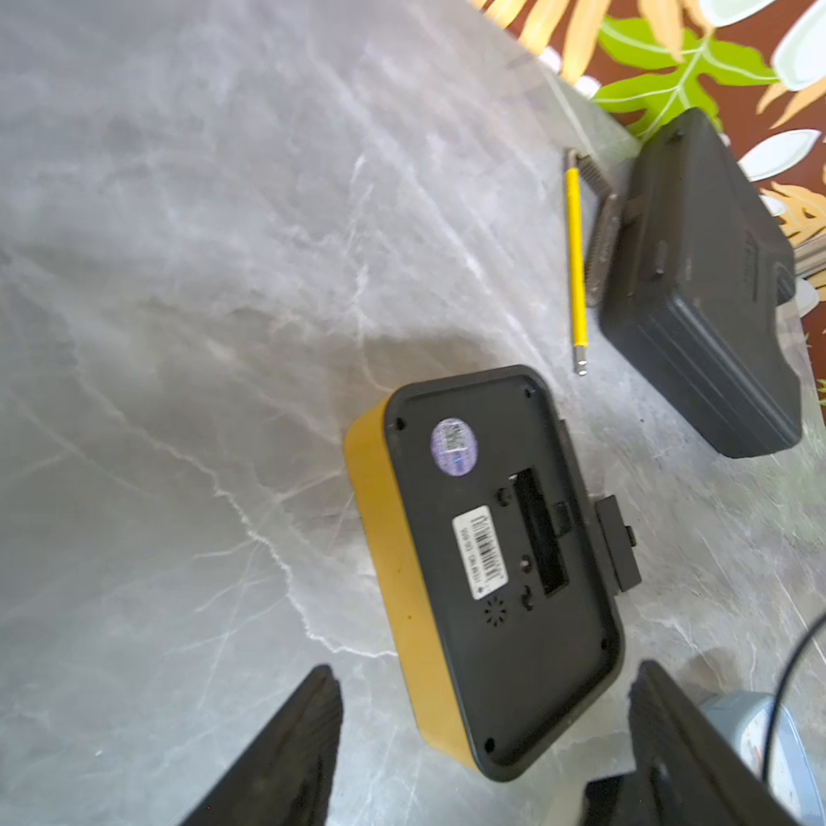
[request] does the gripper need to shift right to line up with the alarm located at (x=456, y=650)
[reply] Nope.
[request] Robot, how far forward along the gripper's axis is the alarm located at (x=456, y=650) from your fingertips (m)? Roughly is fine.
[reply] 0.06 m.
